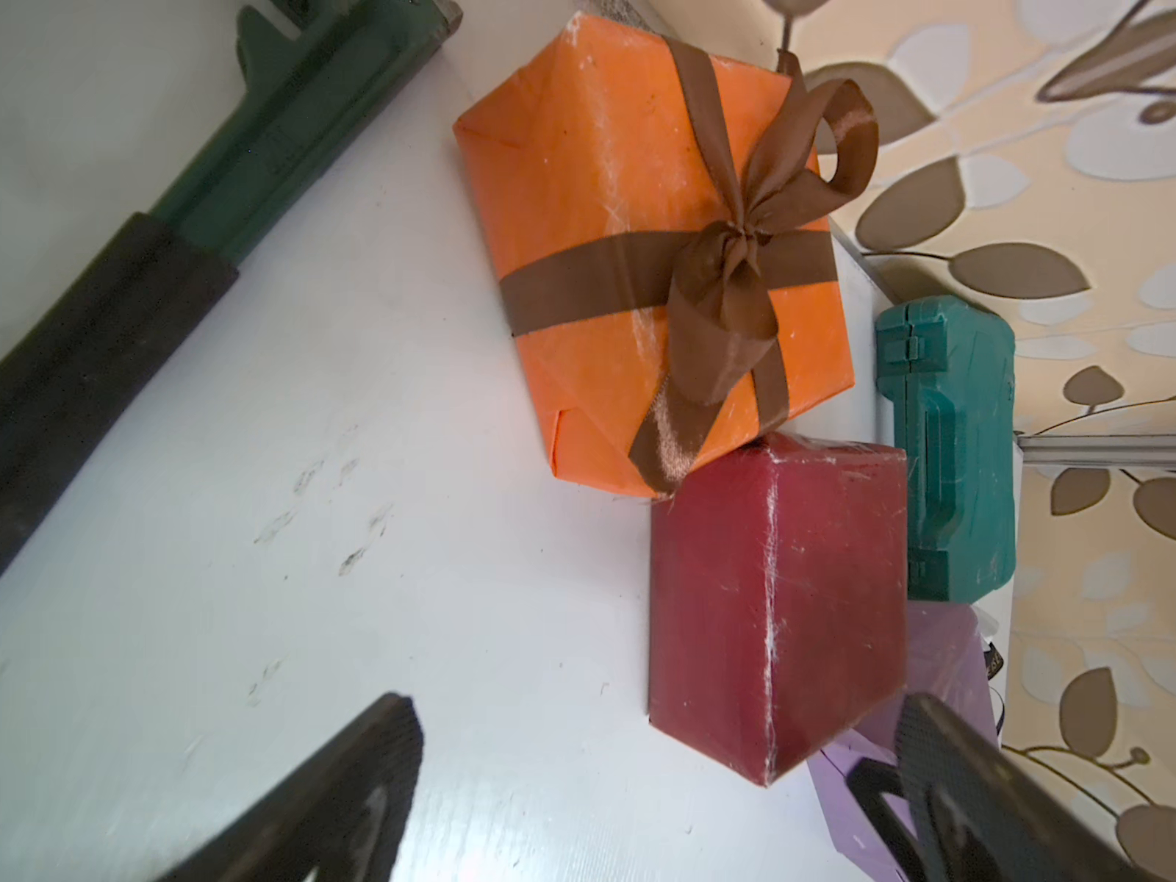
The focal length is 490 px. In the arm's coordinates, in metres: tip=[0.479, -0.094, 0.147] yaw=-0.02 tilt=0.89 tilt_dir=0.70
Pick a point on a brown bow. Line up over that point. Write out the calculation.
Brown bow: pixel (725, 259)
Going straight down, the gripper lands at: (431, 600)
Gap right in the image: about 0.056 m
Gap up in the image: about 0.110 m
Image right, in the arm's axes = (cos(yaw), sin(yaw)) = (cos(-0.02), sin(-0.02)) = (1.000, -0.020)
Image up, in the arm's axes = (-sin(yaw), cos(yaw)) = (0.020, 1.000)
Move = gap right * image right + gap up * image up = 0.056 * (1.000, -0.020) + 0.110 * (0.020, 1.000) = (0.058, 0.109) m
New position = tip + move = (0.479, -0.094) + (0.058, 0.109) = (0.537, 0.015) m
Length of the move = sqrt(0.058^2 + 0.109^2) = 0.123 m
Lined up before moving (within 0.02 m)? 0.123 >= 0.02, so no
